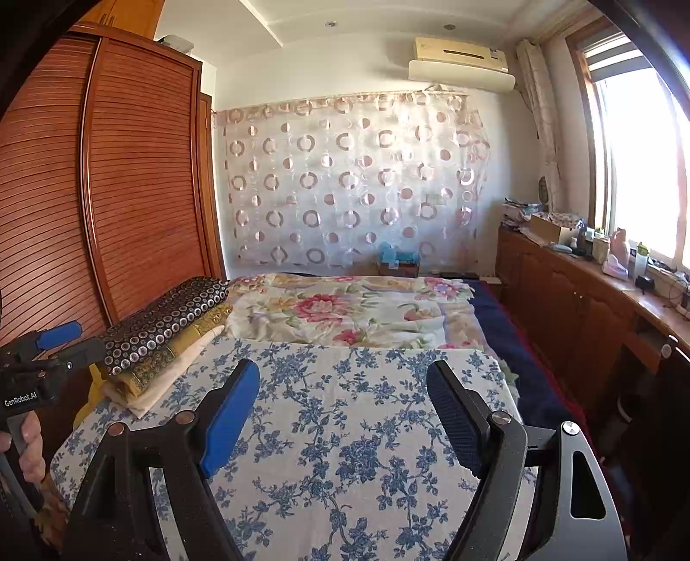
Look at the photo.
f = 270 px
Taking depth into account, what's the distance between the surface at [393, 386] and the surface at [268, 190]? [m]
Looks like 2.043 m.

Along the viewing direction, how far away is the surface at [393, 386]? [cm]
The surface at [393, 386] sits about 38.5 cm away.

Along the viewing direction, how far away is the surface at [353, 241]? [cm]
210.8 cm.

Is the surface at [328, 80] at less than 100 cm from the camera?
Nope

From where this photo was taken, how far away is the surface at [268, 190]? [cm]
The surface at [268, 190] sits about 203.1 cm away.

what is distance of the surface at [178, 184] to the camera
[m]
Close to 1.011 m.

